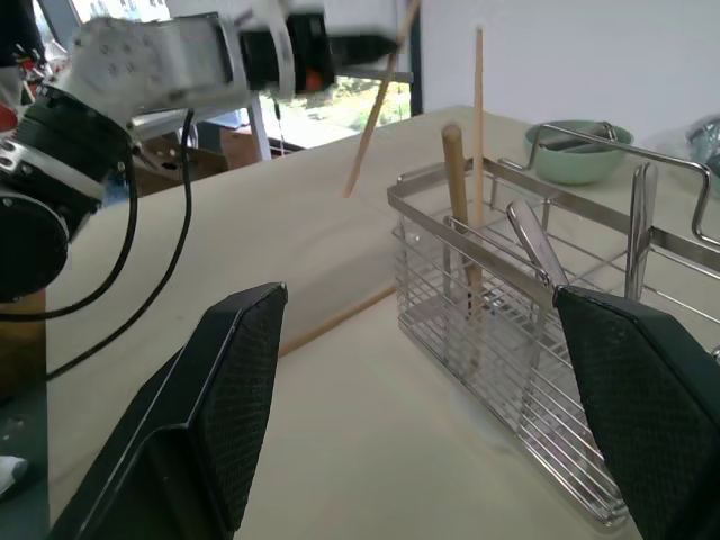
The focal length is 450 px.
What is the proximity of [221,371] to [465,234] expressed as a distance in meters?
0.21

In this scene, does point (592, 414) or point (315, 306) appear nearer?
point (592, 414)

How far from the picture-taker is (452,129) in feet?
0.71

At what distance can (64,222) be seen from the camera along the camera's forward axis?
0.27 meters

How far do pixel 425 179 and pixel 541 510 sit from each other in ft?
0.70

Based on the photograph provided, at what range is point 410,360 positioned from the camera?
358 millimetres

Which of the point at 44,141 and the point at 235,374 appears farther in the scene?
the point at 44,141

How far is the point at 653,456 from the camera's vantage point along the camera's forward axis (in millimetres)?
67

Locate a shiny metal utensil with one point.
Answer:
[530,242]

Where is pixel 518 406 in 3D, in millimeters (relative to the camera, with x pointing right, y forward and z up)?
(106, 289, -89)

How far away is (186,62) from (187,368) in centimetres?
27.5

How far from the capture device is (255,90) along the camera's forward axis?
1.019 feet

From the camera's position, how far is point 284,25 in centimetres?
29.5

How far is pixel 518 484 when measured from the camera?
266mm

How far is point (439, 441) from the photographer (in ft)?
0.97

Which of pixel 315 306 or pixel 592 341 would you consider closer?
pixel 592 341

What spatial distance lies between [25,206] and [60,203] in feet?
0.08

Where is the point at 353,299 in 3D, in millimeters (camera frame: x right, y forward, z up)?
(-1, 429, -28)
